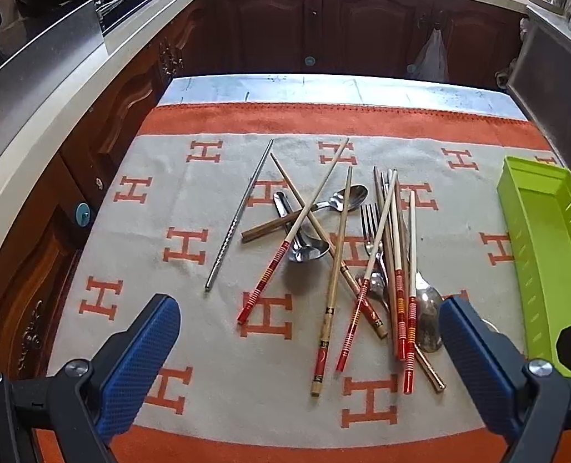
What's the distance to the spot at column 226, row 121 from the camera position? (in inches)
The spot at column 226, row 121 sits about 18.8 inches away.
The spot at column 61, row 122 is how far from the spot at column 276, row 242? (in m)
0.324 metres or so.
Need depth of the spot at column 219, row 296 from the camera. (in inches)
About 12.5 inches.
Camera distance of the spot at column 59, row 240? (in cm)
It's about 41.9 centimetres away.
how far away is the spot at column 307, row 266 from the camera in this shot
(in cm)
33.6 centimetres.
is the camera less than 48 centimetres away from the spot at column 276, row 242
Yep
